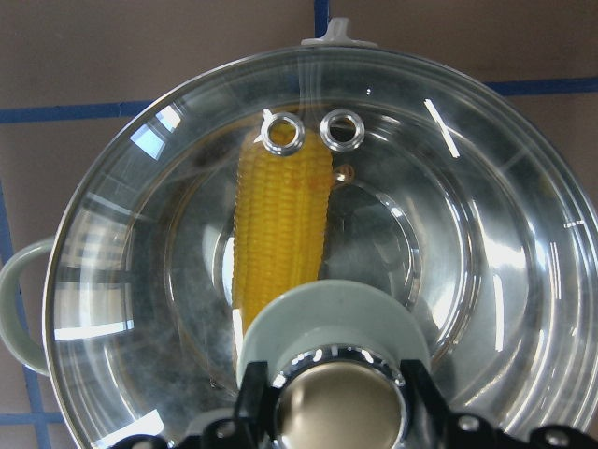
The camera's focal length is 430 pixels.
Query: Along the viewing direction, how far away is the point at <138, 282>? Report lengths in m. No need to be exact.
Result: About 0.22 m
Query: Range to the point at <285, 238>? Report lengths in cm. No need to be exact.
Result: About 22 cm
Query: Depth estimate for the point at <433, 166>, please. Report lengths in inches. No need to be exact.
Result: About 9 in
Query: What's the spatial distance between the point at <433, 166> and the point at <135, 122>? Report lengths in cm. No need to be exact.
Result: About 15 cm
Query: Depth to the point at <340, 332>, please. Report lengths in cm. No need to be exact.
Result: About 14 cm
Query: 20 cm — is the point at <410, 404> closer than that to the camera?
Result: Yes
